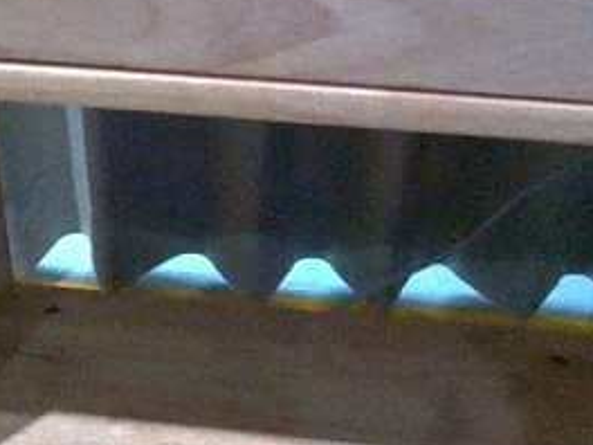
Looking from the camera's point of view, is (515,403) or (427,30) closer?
(427,30)

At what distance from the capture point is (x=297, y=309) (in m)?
0.910

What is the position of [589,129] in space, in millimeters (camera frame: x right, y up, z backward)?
(130, 41, -407)

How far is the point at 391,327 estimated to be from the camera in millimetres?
896

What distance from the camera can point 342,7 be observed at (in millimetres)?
382

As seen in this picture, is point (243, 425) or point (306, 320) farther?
point (306, 320)

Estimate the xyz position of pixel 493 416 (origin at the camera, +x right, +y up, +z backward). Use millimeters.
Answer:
(166, -165, -773)

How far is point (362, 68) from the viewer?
1.304 ft

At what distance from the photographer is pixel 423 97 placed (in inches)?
15.99

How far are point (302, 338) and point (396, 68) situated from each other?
50.9 cm

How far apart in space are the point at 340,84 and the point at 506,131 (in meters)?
0.078

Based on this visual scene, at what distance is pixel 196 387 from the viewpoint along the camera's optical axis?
2.581 feet

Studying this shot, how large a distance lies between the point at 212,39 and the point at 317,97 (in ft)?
0.178

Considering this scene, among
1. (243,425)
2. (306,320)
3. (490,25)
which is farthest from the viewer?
(306,320)

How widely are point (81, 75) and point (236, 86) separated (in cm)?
7.2

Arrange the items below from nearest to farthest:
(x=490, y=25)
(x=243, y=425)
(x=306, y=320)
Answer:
(x=490, y=25), (x=243, y=425), (x=306, y=320)

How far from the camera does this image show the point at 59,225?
0.935 m

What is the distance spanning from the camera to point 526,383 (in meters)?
0.822

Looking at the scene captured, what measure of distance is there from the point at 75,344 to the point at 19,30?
1.596 ft

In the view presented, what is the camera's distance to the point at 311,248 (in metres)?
0.915

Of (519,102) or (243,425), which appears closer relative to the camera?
(519,102)

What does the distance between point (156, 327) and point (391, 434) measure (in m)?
0.259

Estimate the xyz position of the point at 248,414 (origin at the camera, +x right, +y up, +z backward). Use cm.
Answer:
(-4.1, -16.3, -75.8)
